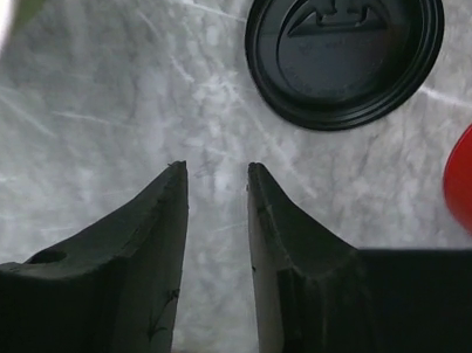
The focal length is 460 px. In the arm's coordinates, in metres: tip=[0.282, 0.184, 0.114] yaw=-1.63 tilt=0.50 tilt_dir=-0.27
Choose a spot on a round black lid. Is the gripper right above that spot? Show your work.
Round black lid: pixel (343, 33)
Where the gripper would land: (202, 79)
Error right in the image: about 0.069 m
Error up in the image: about 0.027 m
Image right, in the arm's axes = (cos(yaw), sin(yaw)) = (cos(-1.63), sin(-1.63)) = (-0.059, -0.998)
Image up, in the arm's axes = (-sin(yaw), cos(yaw)) = (0.998, -0.059)
Move = error right * image right + error up * image up = 0.069 * (-0.059, -0.998) + 0.027 * (0.998, -0.059) = (0.023, -0.070) m
New position = tip + move = (0.282, 0.184) + (0.023, -0.070) = (0.305, 0.114) m
Distance to move = sqrt(0.023^2 + (-0.070)^2) = 0.074 m
Lined up (within 0.02 m)? 0.074 >= 0.02, so no
